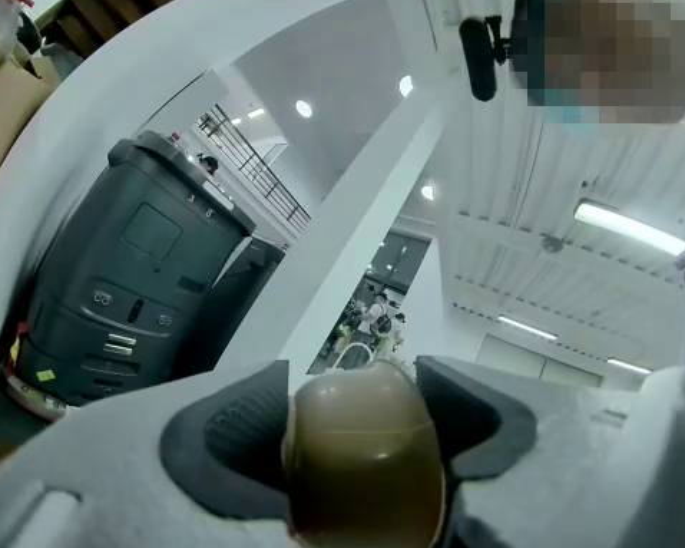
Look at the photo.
the point at (525, 296) depth value ... 9.4 ft.
the point at (376, 266) to the point at (525, 296) dist ... 15.2 ft.
depth to the point at (237, 132) ... 13.7 ft.
camera range to the point at (337, 68) ... 9.6 ft.
the point at (432, 145) depth from viewpoint ... 3.4 ft.
sensor-to-point at (254, 178) distance ... 15.5 ft.
the point at (376, 266) observed depth ... 23.2 ft.
